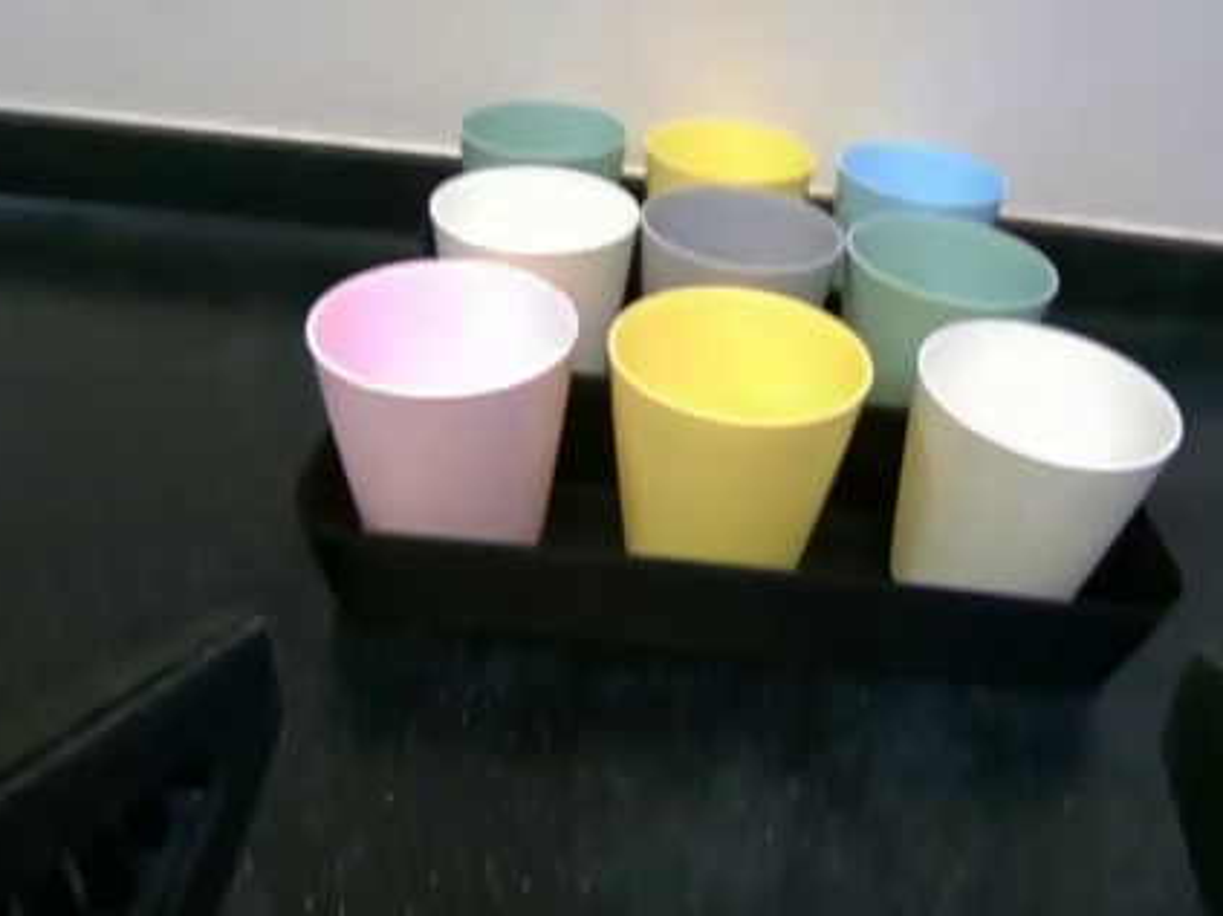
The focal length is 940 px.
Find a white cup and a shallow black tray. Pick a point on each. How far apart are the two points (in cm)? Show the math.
White cup: at (993, 492), depth ≈ 25.2 cm
Shallow black tray: at (825, 616), depth ≈ 26.9 cm
Difference in the image plane ≈ 5.6 cm
Depth difference = 26.9 - 25.2 = 1.7 cm
Distance = √(difference in the image plane² + depth difference²) = √(5.6² + 1.7²) = 5.9 cm
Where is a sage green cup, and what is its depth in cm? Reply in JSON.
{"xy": [941, 252], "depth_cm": 36.2}
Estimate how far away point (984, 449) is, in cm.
24.7
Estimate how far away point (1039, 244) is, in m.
0.47
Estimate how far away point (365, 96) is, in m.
0.47
